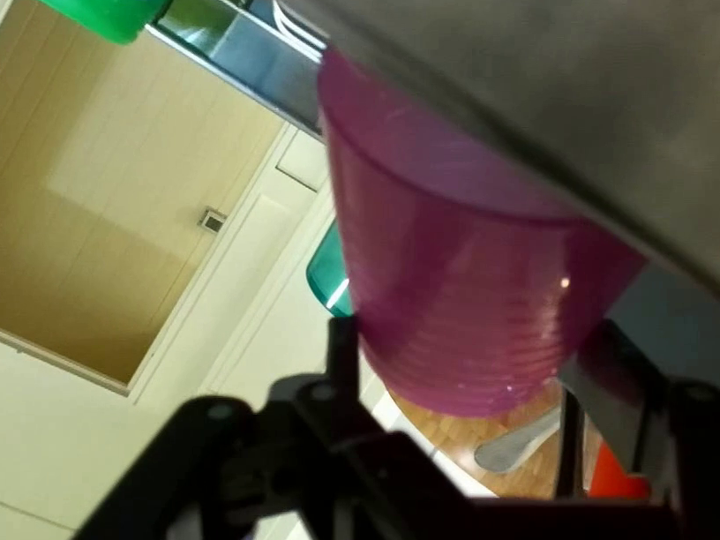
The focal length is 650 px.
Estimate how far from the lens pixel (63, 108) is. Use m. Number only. 2.63
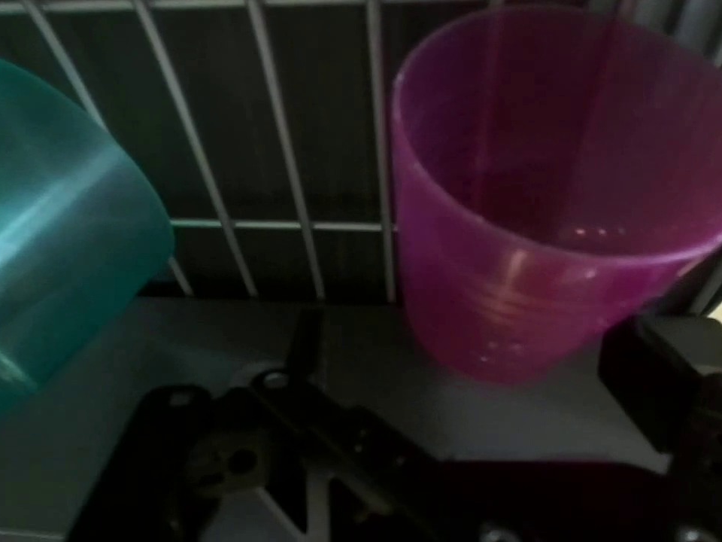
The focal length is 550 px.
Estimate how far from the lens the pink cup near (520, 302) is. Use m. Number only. 0.12
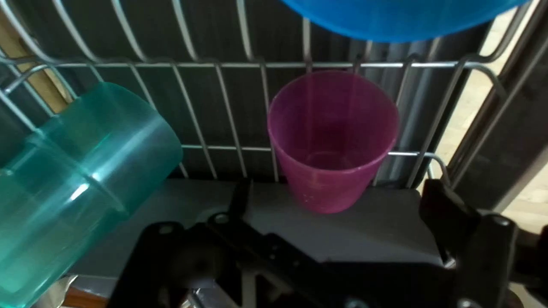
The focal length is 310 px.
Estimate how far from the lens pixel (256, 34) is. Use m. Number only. 0.20
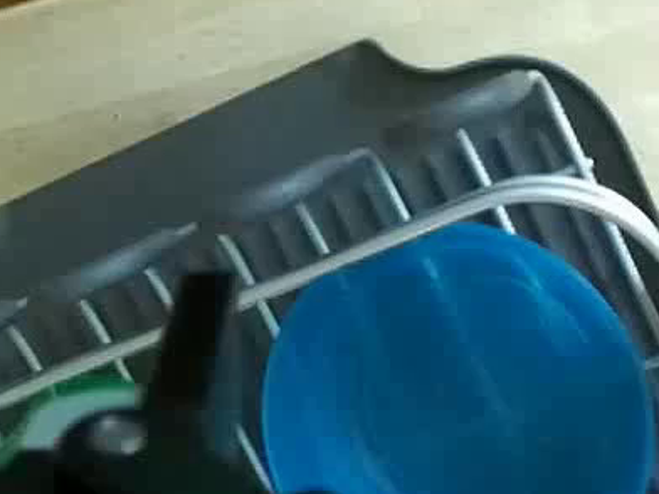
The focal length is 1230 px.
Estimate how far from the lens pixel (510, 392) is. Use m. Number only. 0.42
